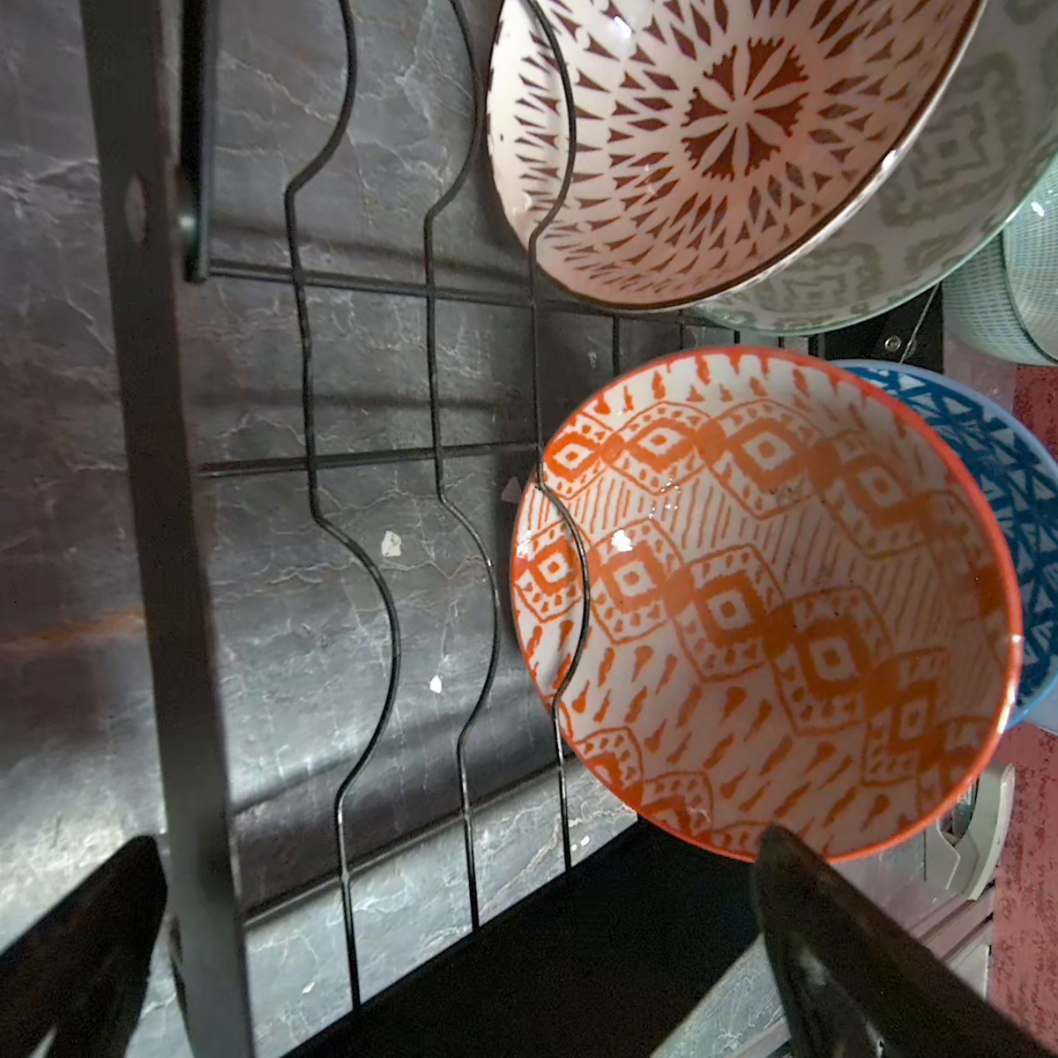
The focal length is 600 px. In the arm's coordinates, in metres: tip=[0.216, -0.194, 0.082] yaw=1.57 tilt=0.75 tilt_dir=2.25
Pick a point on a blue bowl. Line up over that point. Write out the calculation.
Blue bowl: pixel (1026, 490)
Going straight down, the gripper lands at: (281, 729)
Gap right in the image ≈ 0.155 m
Gap up in the image ≈ 0.057 m
Image right, in the arm's axes = (cos(yaw), sin(yaw)) = (cos(1.57), sin(1.57)) = (0.001, 1.000)
Image up, in the arm's axes = (-sin(yaw), cos(yaw)) = (-1.000, 0.001)
Move = gap right × image right + gap up × image up = 0.155 × (0.001, 1.000) + 0.057 × (-1.000, 0.001) = (-0.057, 0.155) m
Target = tip + move = (0.216, -0.194) + (-0.057, 0.155) = (0.159, -0.039) m
Length of the move = √((-0.057)² + 0.155²) = 0.165 m
Lined up to begin with (within 0.02 m)? 0.165 ≥ 0.02, so no
